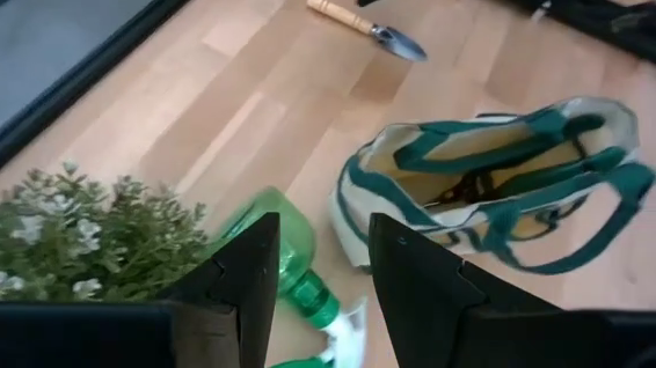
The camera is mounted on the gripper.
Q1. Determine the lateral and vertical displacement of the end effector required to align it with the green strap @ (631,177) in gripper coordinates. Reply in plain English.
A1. Shift 21.6 cm right and 3.7 cm down.

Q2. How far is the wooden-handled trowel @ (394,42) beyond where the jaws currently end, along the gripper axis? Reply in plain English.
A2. That'd be 42.6 cm.

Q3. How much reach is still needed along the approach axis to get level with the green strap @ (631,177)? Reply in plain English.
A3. I'd say 13.2 cm.

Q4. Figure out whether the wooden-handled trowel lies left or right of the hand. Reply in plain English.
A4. Right!

